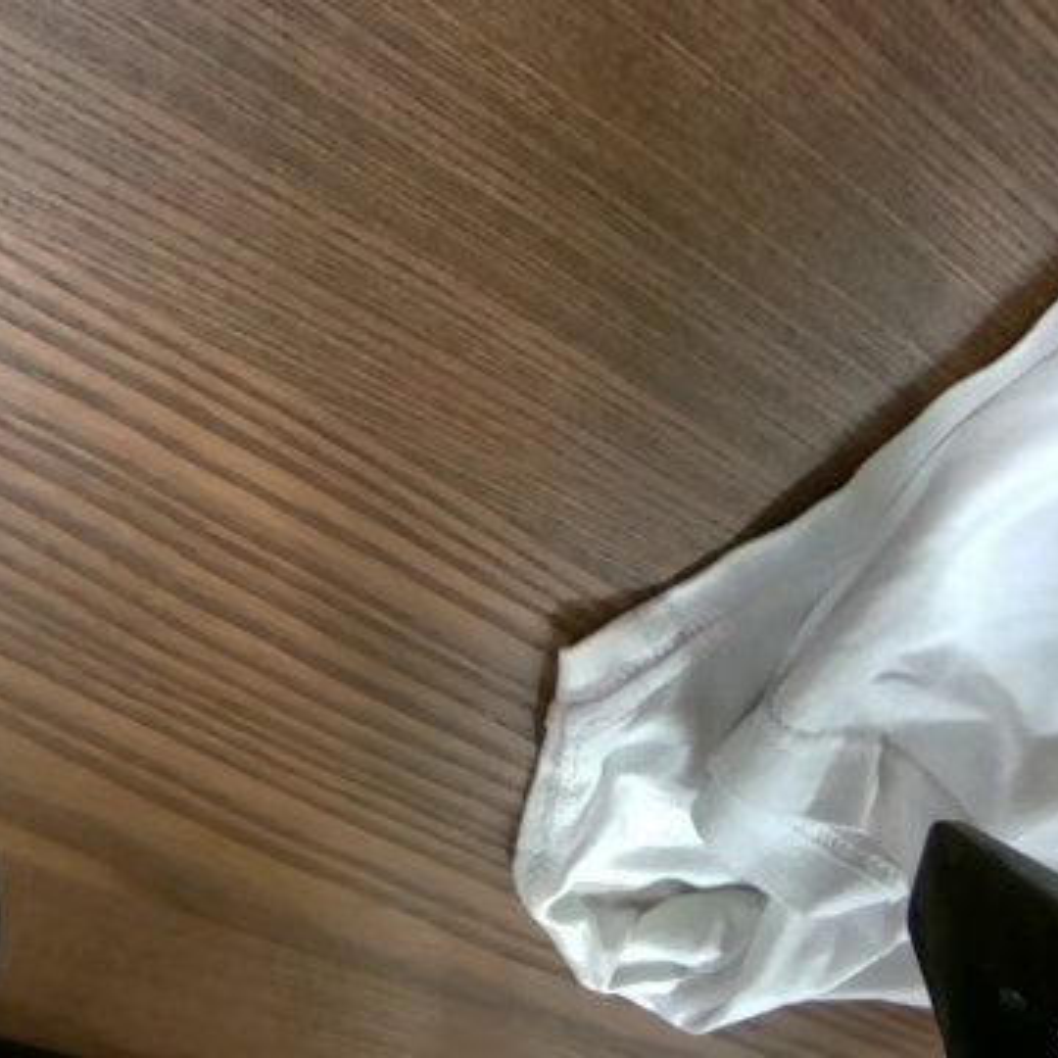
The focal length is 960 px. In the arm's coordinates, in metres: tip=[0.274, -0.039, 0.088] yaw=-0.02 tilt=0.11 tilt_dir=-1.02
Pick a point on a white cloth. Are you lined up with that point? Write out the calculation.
White cloth: at (1050, 645)
Going straight down, the gripper lands at: (424, 430)
Gap right in the image ~ 0.143 m
Gap up in the image ~ -0.057 m
Image right, in the arm's axes = (cos(yaw), sin(yaw)) = (cos(-0.02), sin(-0.02)) = (1.000, -0.020)
Image up, in the arm's axes = (-sin(yaw), cos(yaw)) = (0.020, 1.000)
Move = gap right * image right + gap up * image up = 0.143 * (1.000, -0.020) + (-0.057) * (0.020, 1.000) = (0.142, -0.060) m
Goal = tip + move = (0.274, -0.039) + (0.142, -0.060) = (0.416, -0.099) m
Distance to move = sqrt(0.142**2 + (-0.060)**2) = 0.154 m
Lined up (within 0.02 m)? 0.154 >= 0.02, so no
